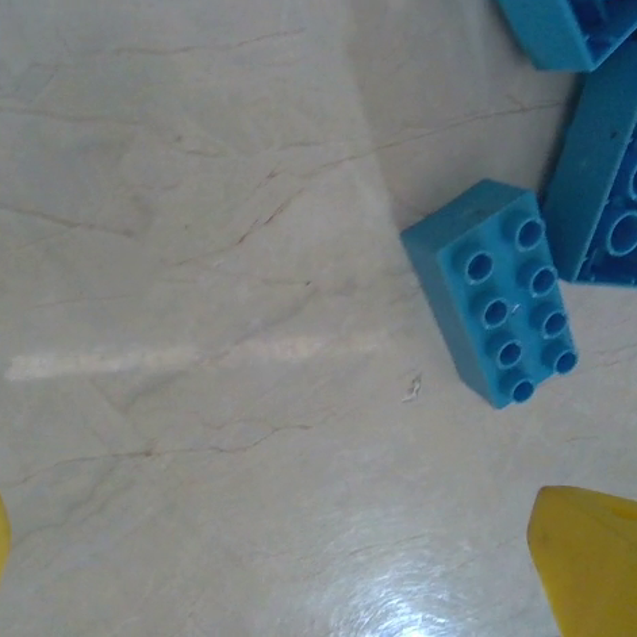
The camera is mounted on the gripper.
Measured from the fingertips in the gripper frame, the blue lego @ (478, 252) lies 5.4 cm right, 2.7 cm up and 6.1 cm forward.
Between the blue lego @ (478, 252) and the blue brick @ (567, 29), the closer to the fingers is the blue lego.
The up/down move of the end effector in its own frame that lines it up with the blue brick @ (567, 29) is 7.8 cm up.
